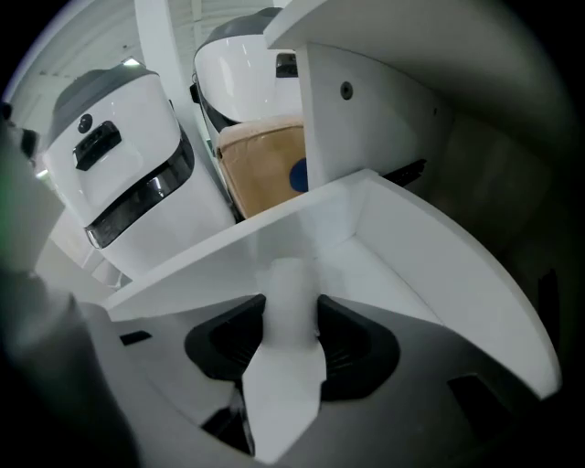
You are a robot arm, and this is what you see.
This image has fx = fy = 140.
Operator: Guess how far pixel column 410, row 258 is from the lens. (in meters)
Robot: 0.101 meters or so.
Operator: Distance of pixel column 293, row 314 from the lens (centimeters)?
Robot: Maybe 9.0 centimeters.
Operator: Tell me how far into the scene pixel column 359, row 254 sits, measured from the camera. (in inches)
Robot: Estimated at 5.3 inches.
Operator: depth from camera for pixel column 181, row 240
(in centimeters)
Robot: Around 43.3 centimeters.
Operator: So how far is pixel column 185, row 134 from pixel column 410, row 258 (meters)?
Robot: Somewhere around 0.704 meters.
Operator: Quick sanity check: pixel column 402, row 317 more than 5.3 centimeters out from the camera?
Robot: yes
